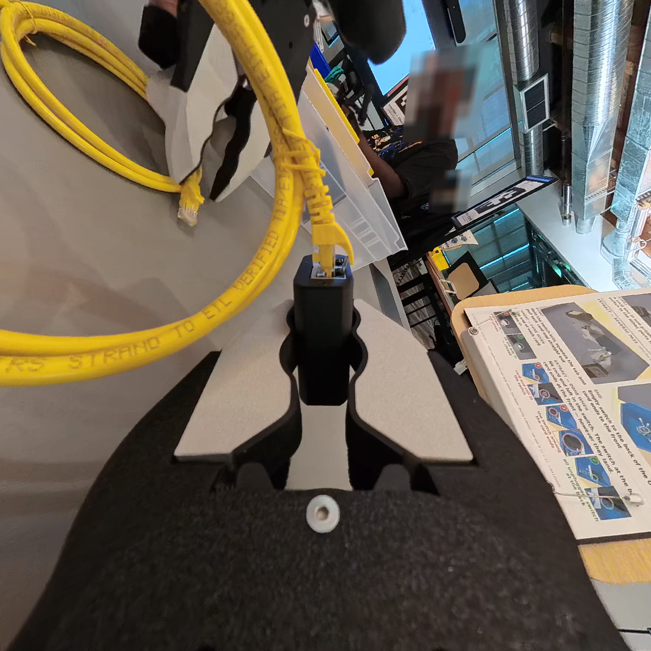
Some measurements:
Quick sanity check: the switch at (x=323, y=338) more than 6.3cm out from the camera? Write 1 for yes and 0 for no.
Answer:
1
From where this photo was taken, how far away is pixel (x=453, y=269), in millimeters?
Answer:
approximately 2851mm
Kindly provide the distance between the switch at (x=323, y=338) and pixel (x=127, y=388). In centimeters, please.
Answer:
approximately 10.2cm
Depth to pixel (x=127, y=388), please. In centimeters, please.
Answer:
approximately 13.0cm
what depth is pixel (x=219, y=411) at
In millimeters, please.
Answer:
approximately 72mm
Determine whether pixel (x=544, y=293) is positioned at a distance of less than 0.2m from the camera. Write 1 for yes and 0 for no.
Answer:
0
